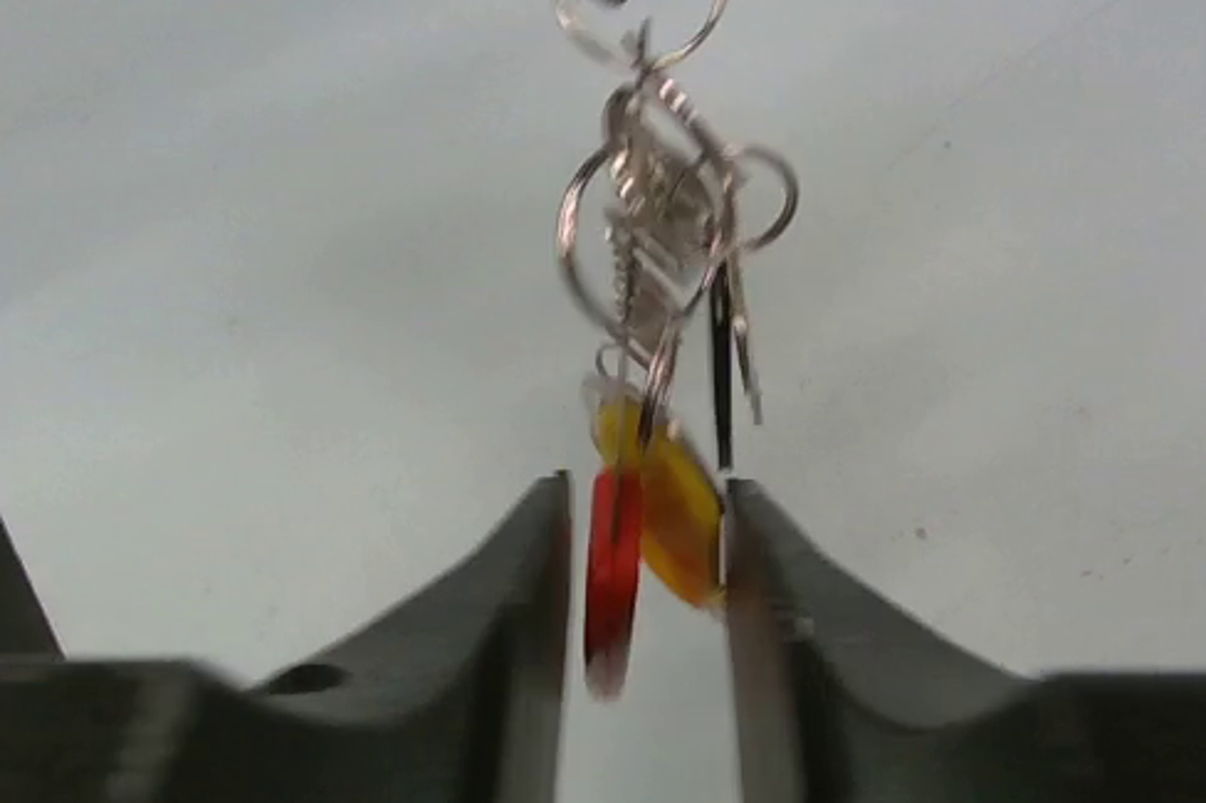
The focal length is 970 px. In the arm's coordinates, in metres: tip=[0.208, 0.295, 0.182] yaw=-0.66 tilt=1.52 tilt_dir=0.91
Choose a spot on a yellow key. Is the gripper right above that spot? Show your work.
Yellow key: pixel (680, 547)
Going straight down, the gripper lands at: (648, 500)
Error right in the image: about 0.006 m
Error up in the image: about -0.007 m
Image right, in the arm's axes = (cos(yaw), sin(yaw)) = (cos(-0.66), sin(-0.66)) = (0.790, -0.613)
Image up, in the arm's axes = (-sin(yaw), cos(yaw)) = (0.613, 0.790)
Move = error right * image right + error up * image up = 0.006 * (0.790, -0.613) + (-0.007) * (0.613, 0.790) = (0.000, -0.009) m
Goal = tip + move = (0.208, 0.295) + (0.000, -0.009) = (0.208, 0.286) m
Distance to move = sqrt(0.000^2 + (-0.009)^2) = 0.009 m
Lined up (within 0.02 m)? 0.009 < 0.02, so yes
